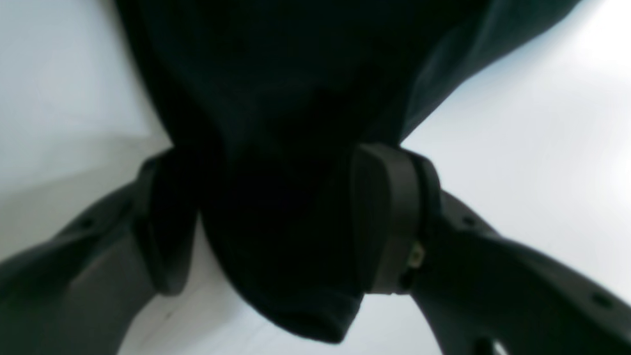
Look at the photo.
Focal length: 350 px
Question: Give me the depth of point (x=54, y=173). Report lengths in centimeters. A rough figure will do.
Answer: 11 centimeters

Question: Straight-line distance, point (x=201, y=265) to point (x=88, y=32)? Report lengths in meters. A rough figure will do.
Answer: 0.09 meters

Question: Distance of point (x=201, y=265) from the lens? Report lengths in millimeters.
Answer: 111 millimeters

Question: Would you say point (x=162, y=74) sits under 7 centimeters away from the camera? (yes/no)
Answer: no

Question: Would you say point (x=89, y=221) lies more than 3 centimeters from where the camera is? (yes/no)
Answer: yes

